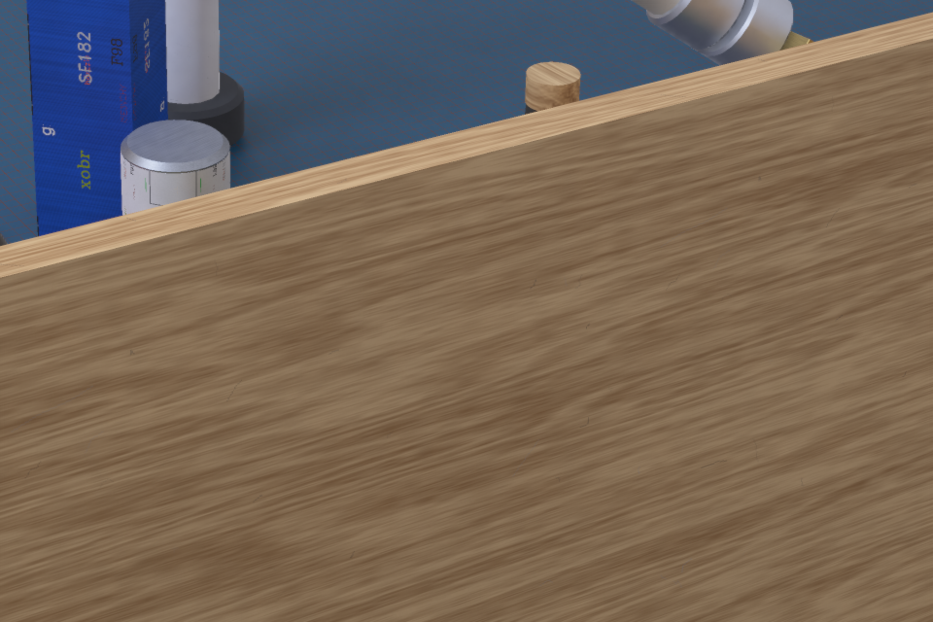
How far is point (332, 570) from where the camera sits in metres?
1.10

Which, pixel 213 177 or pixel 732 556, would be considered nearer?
pixel 732 556

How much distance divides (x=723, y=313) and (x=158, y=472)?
254 mm

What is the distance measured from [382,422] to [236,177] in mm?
892

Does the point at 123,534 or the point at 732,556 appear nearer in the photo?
the point at 123,534

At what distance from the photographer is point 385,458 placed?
3.565 feet

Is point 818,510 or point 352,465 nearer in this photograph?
point 352,465

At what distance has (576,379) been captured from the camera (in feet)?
3.69

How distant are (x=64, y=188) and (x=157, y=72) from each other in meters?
0.10

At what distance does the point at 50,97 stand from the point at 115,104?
4.4cm

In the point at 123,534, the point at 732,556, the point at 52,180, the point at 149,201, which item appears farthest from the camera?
the point at 52,180

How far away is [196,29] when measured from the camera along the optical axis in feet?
6.37

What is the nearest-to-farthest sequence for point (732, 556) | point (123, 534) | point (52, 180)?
1. point (123, 534)
2. point (732, 556)
3. point (52, 180)

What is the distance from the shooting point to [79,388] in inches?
39.07

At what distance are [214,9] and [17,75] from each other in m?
0.21

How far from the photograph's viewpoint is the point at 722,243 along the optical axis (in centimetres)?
113.3

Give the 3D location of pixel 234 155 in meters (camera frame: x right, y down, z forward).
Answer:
(-0.161, -0.108, 1.979)

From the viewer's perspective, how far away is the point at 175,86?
1961mm

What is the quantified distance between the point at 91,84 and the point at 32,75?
0.04m

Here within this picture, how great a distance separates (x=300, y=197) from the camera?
1010mm

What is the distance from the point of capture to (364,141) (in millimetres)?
2004

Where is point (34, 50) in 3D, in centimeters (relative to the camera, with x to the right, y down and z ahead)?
(-27.2, -16.4, 179.7)

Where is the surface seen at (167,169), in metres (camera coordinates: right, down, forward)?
(-0.178, -0.084, 1.700)
